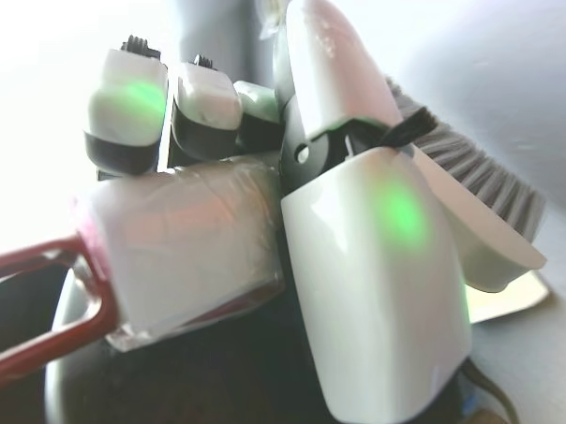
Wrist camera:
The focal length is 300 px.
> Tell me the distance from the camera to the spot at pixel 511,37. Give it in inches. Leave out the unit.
6.7
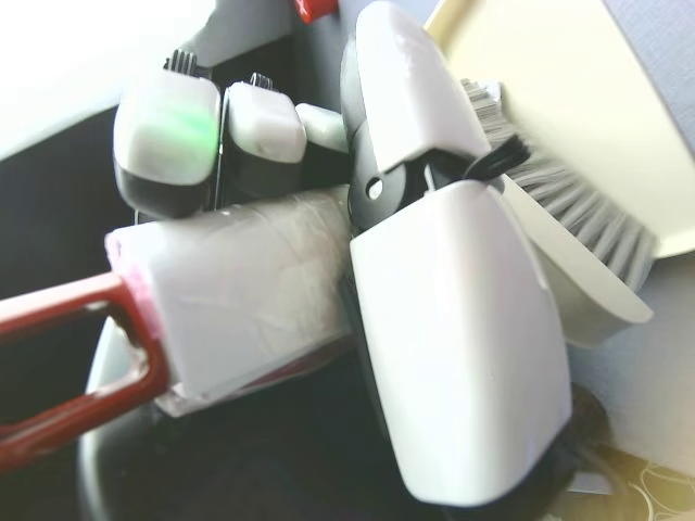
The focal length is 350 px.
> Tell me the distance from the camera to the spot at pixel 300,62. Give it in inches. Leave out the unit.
19.7
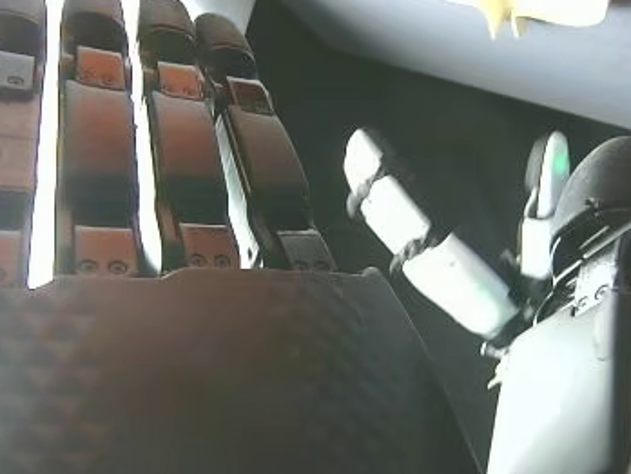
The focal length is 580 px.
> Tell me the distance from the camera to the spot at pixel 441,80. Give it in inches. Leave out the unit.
35.2
